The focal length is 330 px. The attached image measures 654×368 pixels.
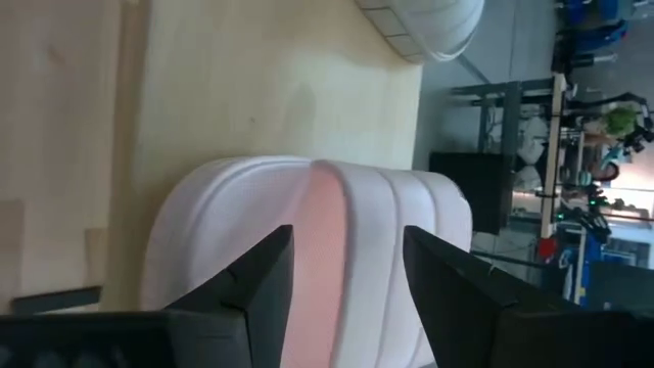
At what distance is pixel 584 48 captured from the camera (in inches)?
188.84

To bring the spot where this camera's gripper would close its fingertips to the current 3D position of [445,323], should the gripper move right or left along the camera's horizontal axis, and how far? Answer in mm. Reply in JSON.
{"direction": "right", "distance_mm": 19}

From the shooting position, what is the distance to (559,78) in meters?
2.460

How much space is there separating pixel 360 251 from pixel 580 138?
313.4cm

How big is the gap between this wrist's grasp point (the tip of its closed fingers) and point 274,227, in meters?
0.031

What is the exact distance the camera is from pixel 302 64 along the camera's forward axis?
0.156m

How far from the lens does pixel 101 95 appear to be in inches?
8.53

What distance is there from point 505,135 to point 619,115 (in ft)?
2.350

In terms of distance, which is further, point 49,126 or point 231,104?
point 49,126

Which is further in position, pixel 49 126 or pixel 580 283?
pixel 580 283

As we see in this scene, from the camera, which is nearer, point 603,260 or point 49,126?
point 49,126

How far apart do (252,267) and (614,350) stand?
61 mm

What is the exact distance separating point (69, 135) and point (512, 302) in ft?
0.810

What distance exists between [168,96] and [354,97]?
4.20 inches

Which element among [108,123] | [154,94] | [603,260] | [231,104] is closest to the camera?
[154,94]

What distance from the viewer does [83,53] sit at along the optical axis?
208 mm

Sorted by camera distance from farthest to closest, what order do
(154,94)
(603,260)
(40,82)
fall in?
(603,260), (40,82), (154,94)

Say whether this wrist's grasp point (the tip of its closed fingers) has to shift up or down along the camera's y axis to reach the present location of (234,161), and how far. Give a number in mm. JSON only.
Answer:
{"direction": "up", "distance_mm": 25}

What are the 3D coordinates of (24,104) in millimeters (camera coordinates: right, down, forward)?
(-172, -43, 188)

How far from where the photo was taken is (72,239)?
0.690ft

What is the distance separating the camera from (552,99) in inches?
99.94

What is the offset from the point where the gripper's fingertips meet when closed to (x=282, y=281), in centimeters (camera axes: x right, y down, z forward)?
(-2.1, 0.6, -2.7)

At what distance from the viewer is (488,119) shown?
298.4 centimetres

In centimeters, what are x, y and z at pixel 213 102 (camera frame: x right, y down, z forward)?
(-4.1, -2.9, 12.2)

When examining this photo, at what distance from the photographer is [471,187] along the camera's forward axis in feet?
8.306

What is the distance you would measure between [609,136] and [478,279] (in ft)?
10.131

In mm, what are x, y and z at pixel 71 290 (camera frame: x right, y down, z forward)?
(-162, 70, 210)
